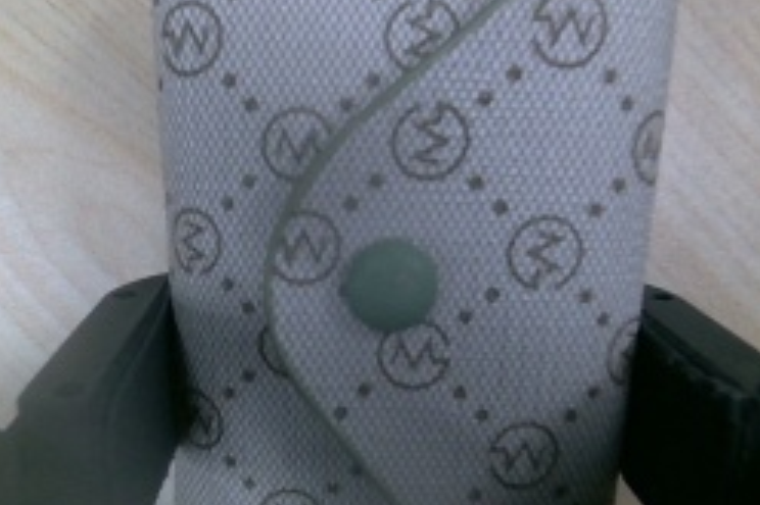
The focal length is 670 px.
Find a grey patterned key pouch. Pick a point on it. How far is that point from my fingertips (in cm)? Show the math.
Where the fingertips would meet: pixel (376, 316), depth ≈ 11.2 cm
Grey patterned key pouch: pixel (412, 71), depth ≈ 6.3 cm
Forward = object depth - fingertip depth = 6.3 - 11.2 = -4.9 cm
Right of the fingertips ≈ 0.0 cm
Down from the fingertips ≈ -2.6 cm
Total distance = √(forward² + right² + down²) = √((-4.9)² + 0.0² + (-2.6)²) = 5.5 cm
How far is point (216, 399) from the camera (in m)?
0.08
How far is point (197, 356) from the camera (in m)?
0.08
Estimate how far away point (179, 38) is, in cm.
6.8
